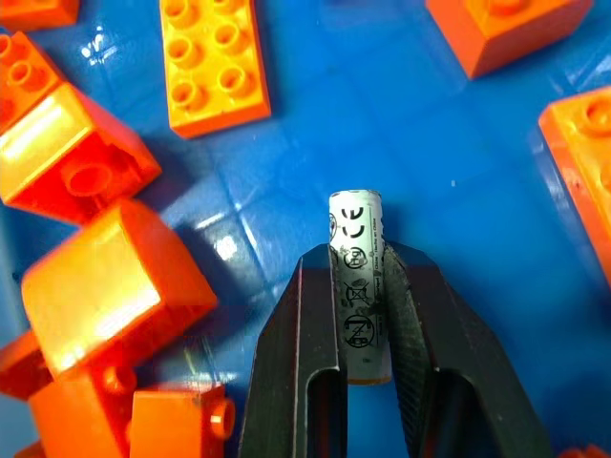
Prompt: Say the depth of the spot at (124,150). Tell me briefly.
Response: Approximately 107 millimetres.

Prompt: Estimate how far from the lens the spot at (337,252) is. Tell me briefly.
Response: About 94 millimetres from the camera.

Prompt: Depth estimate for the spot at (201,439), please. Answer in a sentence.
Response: Its depth is about 86 millimetres.

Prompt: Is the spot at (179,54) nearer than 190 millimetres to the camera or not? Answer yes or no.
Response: Yes.

